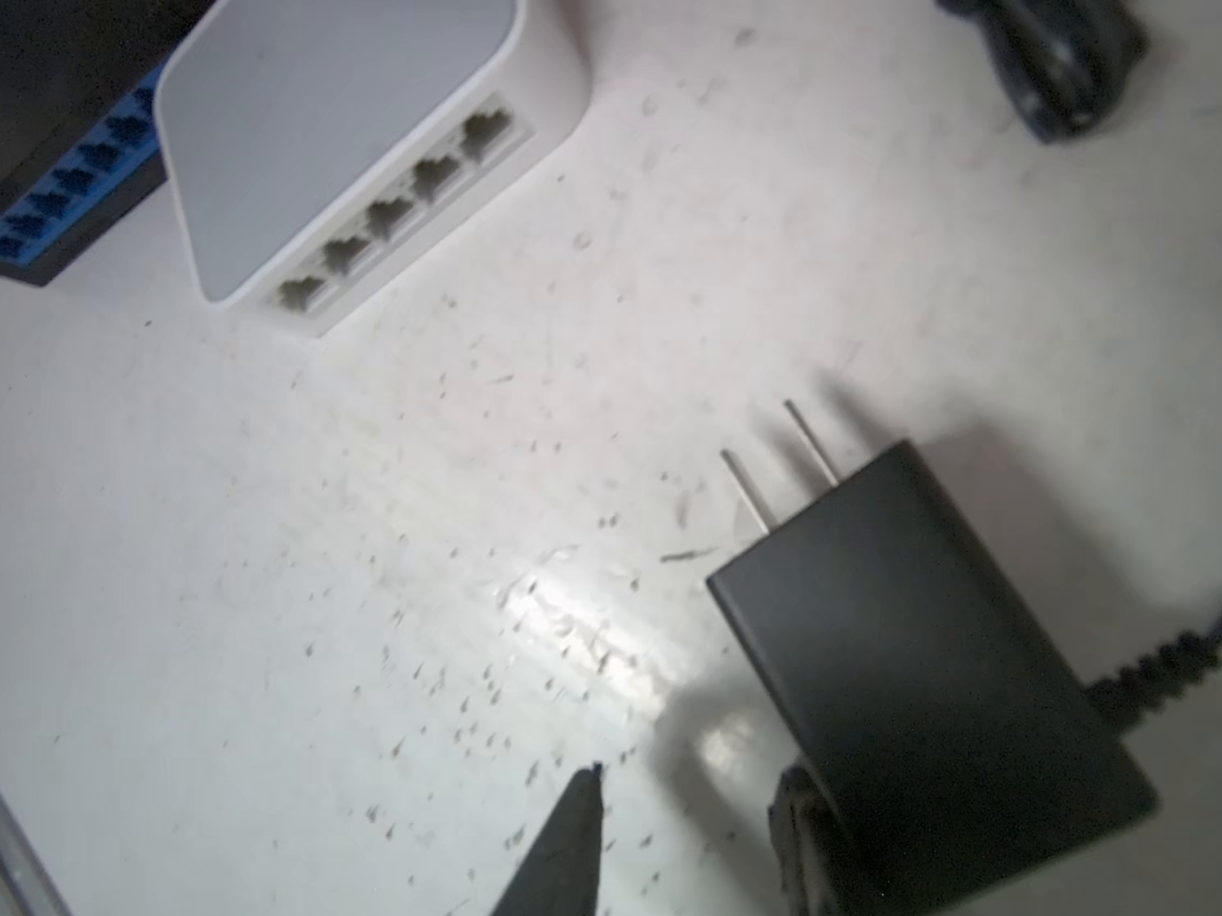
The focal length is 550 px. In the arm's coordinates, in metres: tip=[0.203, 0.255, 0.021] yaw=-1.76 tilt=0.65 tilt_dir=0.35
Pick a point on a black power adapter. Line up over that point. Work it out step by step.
Black power adapter: at (920, 671)
Spot straight below the gripper: (707, 767)
Offset right in the picture: about 0.038 m
Offset up in the picture: about 0.026 m
Picture right, in the arm's axes = (cos(yaw), sin(yaw)) = (cos(-1.76), sin(-1.76)) = (-0.188, -0.982)
Picture up, in the arm's axes = (-sin(yaw), cos(yaw)) = (0.982, -0.188)
Move = offset right * picture right + offset up * picture up = 0.038 * (-0.188, -0.982) + 0.026 * (0.982, -0.188) = (0.018, -0.042) m
Goal = tip + move = (0.203, 0.255) + (0.018, -0.042) = (0.221, 0.213) m
Length of the move = sqrt(0.018^2 + (-0.042)^2) = 0.046 m
Lined up already (within 0.02 m)? 0.046 >= 0.02, so no
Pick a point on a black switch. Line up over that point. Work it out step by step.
Black switch: at (39, 171)
Spot straight below the gripper: (707, 767)
Offset right in the picture: about -0.194 m
Offset up in the picture: about 0.141 m
Picture right, in the arm's axes = (cos(yaw), sin(yaw)) = (cos(-1.76), sin(-1.76)) = (-0.188, -0.982)
Picture up, in the arm's axes = (-sin(yaw), cos(yaw)) = (0.982, -0.188)
Move = offset right * picture right + offset up * picture up = -0.194 * (-0.188, -0.982) + 0.141 * (0.982, -0.188) = (0.175, 0.164) m
Goal = tip + move = (0.203, 0.255) + (0.175, 0.164) = (0.378, 0.419) m
Length of the move = sqrt(0.175^2 + 0.164^2) = 0.240 m
Lined up already (within 0.02 m)? 0.240 >= 0.02, so no
